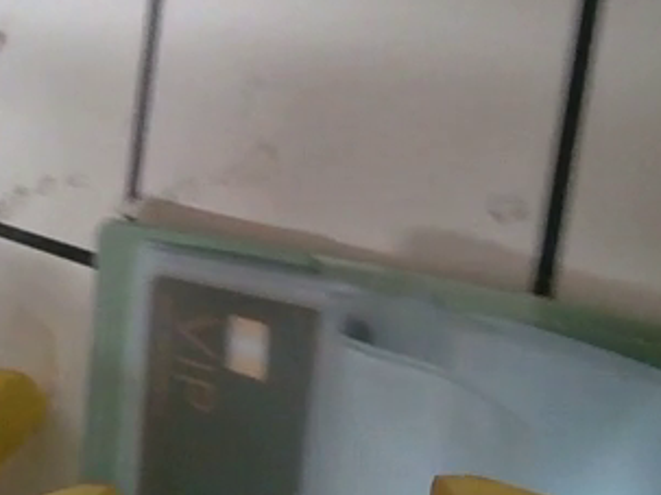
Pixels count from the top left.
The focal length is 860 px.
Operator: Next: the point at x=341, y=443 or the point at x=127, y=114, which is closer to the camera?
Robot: point at x=341, y=443
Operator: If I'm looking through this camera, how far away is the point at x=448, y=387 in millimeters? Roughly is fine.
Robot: 151
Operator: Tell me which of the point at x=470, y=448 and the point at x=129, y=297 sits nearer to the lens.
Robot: point at x=470, y=448
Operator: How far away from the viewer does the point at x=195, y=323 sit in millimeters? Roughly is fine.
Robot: 182
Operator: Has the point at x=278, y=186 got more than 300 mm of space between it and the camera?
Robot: No
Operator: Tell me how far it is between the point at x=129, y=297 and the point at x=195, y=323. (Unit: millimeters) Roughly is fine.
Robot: 24
